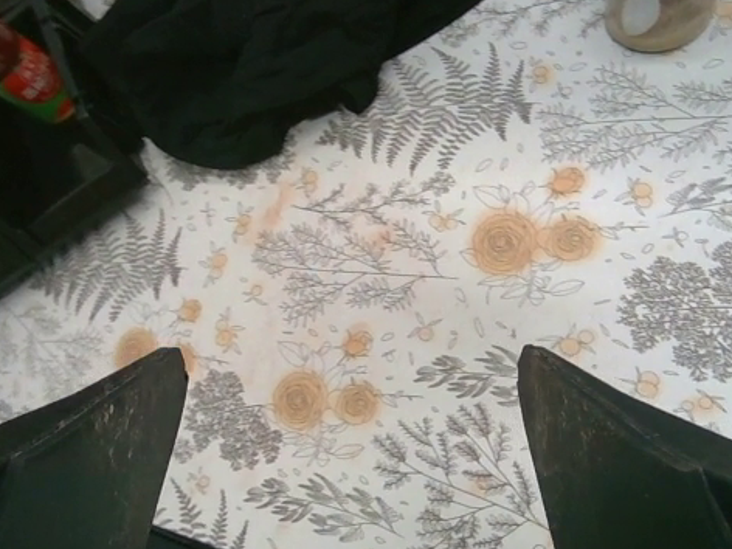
Q: So how far away from us is the spot at pixel (x=552, y=467) in this picture? (Unit: metres)
A: 0.123 m.
Q: how much deeper in the frame is the spot at pixel (x=535, y=96) than the spot at pixel (x=51, y=422)
(Unit: metres)
A: 0.321 m.
Q: How far away does the spot at pixel (x=498, y=393) sit from the point where this was shot? (Unit: metres)
A: 0.372 m.
Q: For this image, determine the depth of the spot at pixel (x=194, y=538). (Unit: metres)
A: 0.412 m.
Q: Distance of the spot at pixel (x=399, y=152) relative to the spot at pixel (x=552, y=467)? (Unit: metres)
A: 0.338 m.
